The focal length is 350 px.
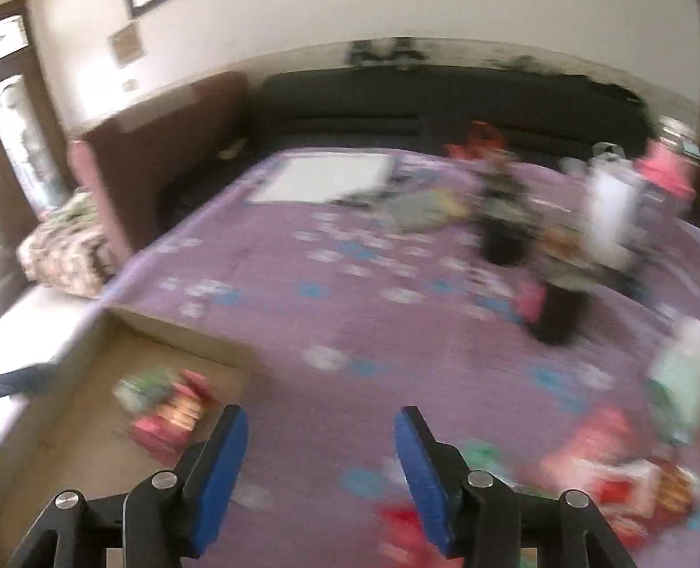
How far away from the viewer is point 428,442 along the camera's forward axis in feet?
0.292

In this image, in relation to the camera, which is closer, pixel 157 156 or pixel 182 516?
pixel 182 516

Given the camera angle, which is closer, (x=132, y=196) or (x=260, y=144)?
(x=132, y=196)

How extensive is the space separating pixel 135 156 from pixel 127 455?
125.5cm

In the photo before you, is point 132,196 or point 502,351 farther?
point 132,196

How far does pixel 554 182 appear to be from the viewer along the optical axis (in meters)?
0.437

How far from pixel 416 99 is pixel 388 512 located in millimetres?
1376

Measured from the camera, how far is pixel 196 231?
0.450 metres

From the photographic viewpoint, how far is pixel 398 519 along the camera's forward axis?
167mm

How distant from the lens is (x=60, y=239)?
1485 millimetres

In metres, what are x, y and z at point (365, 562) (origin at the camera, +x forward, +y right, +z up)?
(0.152, 0.013, -0.157)

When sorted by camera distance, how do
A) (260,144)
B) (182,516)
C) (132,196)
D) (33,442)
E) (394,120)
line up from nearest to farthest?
(182,516)
(33,442)
(132,196)
(394,120)
(260,144)

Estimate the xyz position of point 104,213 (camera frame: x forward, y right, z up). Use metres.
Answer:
(1.101, -0.945, 0.307)

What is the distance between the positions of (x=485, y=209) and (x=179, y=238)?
0.388m

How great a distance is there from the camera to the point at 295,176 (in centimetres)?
55.2

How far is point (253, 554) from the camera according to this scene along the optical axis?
0.515 ft

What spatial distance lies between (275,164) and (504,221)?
44.2 cm

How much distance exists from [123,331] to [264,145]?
4.534 feet

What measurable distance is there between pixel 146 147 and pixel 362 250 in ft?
3.909

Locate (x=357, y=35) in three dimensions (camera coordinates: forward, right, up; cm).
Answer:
(130.5, 6.2, 114.9)

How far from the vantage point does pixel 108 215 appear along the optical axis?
1094mm

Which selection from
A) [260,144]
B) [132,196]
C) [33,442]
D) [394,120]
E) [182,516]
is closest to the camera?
[182,516]

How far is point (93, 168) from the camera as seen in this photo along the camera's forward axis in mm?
950
